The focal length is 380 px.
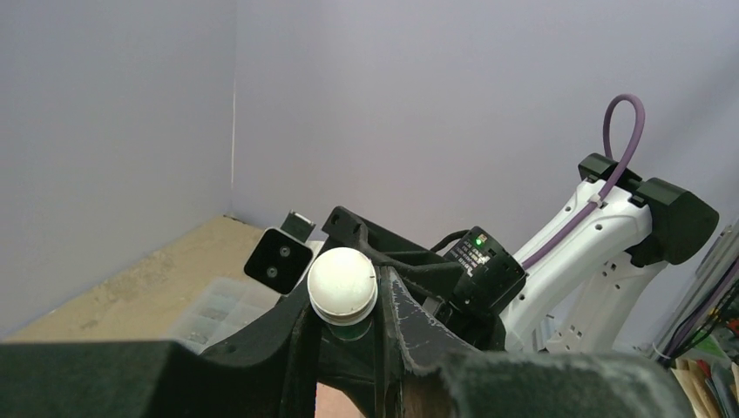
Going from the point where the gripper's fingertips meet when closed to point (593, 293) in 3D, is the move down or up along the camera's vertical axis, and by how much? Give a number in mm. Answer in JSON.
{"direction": "down", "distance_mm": 71}

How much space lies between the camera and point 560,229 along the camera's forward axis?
356 mm

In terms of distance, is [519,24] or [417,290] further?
[519,24]

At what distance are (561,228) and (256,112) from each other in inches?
28.63

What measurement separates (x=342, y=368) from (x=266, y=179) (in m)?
0.804

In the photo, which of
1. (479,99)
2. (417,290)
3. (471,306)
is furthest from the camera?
(479,99)

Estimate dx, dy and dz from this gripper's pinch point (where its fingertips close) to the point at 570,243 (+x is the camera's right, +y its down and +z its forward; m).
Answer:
(0.192, 0.005, 0.204)

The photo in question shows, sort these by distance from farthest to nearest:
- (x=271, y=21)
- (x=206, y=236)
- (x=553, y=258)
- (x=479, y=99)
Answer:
(x=206, y=236)
(x=271, y=21)
(x=479, y=99)
(x=553, y=258)

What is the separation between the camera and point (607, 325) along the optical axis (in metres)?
0.435

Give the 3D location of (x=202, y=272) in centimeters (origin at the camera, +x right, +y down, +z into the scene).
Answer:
(-34.6, 12.0, 74.7)

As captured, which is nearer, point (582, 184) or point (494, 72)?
point (582, 184)

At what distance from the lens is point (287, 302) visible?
4.06 inches

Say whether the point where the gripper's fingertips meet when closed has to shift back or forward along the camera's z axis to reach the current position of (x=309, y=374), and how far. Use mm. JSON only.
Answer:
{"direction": "back", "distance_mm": 49}

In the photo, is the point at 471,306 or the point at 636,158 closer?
the point at 471,306

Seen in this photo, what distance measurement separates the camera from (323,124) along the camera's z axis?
823 mm

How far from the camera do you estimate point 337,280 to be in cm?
10.1

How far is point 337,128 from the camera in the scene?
815mm

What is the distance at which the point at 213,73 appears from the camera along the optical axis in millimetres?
787

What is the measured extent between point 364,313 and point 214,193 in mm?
898

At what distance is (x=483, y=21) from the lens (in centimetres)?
65.1

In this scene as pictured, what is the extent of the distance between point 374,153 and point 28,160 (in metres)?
0.563

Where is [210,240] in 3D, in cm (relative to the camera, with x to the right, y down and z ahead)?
(-37.3, 6.5, 84.4)

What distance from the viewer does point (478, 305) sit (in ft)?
0.959

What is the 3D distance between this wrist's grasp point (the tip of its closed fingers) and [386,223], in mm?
716

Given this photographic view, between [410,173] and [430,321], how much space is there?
2.363ft

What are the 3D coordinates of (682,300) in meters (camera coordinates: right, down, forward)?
(0.591, 0.171, 0.712)

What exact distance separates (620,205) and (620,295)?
0.436ft
